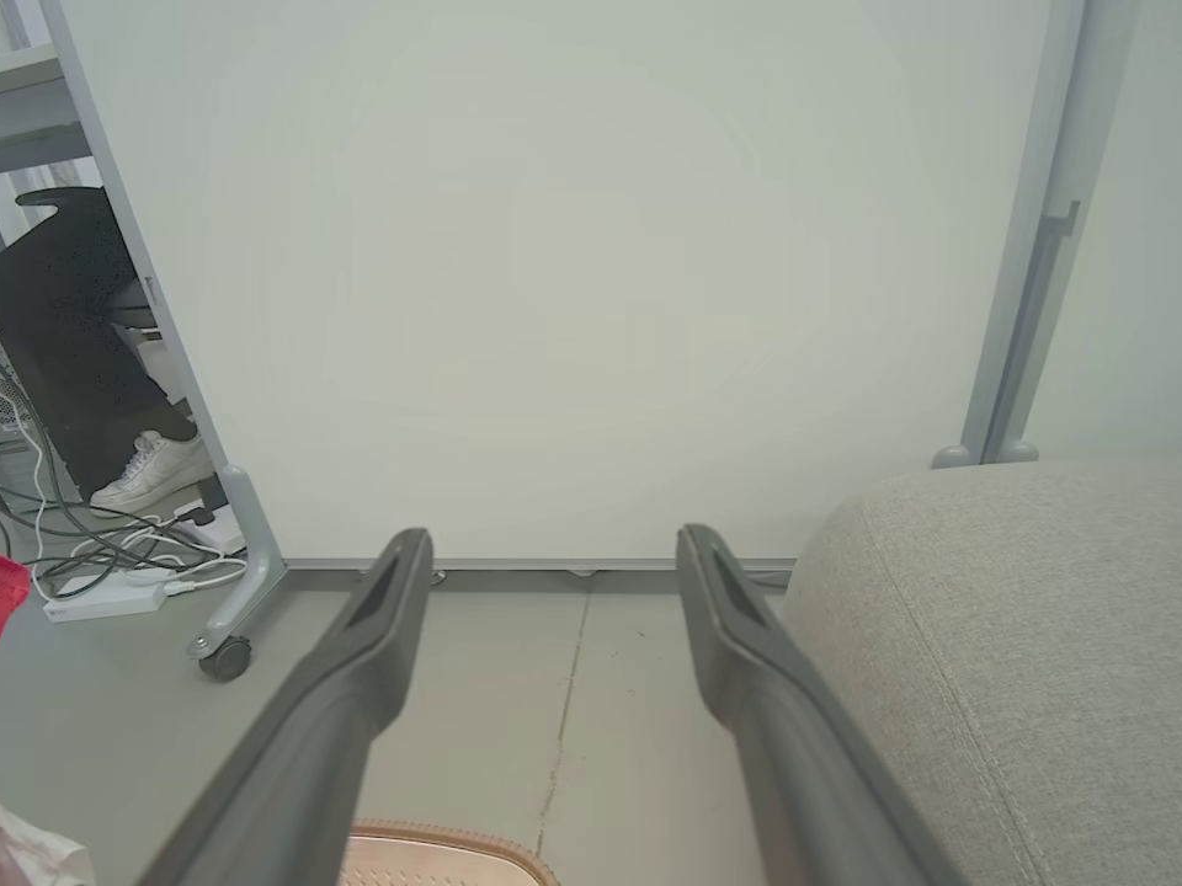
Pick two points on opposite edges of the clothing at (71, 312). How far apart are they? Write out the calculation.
Actual size ~ 50.5 cm
Edges: (37, 227), (130, 460)
Size in pixels = sqrt((130 - 37)**2 + (460 - 227)**2) = 251 px
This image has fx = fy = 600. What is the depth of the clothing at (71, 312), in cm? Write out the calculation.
Distance = focal length * actual size / size in pixels = 600 * 50.5 / 251 = 120.7 cm
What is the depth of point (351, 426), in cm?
82.6
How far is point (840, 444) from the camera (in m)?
0.75
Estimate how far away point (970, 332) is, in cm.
66.2
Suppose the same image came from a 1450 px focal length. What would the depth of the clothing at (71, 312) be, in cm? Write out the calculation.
Distance = focal length * actual size / size in pixels = 1450 * 50.5 / 251 = 291.7 cm
